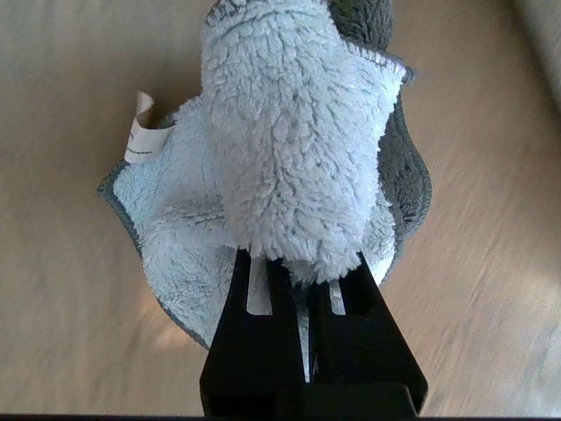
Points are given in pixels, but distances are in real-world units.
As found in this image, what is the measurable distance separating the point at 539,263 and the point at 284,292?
1.064 ft

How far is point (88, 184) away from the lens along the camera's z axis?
0.563 feet

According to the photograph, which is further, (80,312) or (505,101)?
(505,101)

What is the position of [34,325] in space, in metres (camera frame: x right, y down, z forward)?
(-0.115, 0.053, 0.173)

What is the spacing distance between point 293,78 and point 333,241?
42 millimetres

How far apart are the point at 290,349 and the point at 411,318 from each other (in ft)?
0.774

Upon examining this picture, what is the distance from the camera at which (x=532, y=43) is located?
0.265 m

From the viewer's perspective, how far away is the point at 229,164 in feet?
0.339

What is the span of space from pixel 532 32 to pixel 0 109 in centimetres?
30.6

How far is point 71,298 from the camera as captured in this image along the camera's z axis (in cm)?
17.8

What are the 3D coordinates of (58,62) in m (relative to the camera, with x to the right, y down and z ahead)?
(-0.092, -0.062, 0.156)

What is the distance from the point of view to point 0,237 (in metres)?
0.161

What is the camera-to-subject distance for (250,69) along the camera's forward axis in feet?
0.328

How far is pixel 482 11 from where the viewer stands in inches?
9.64

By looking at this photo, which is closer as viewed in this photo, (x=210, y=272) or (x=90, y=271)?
(x=210, y=272)

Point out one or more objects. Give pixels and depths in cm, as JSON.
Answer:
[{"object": "cloth", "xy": [287, 156], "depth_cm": 9.8}]

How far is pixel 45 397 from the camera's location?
0.179m

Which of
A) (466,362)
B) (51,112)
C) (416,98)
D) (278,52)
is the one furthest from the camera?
(466,362)
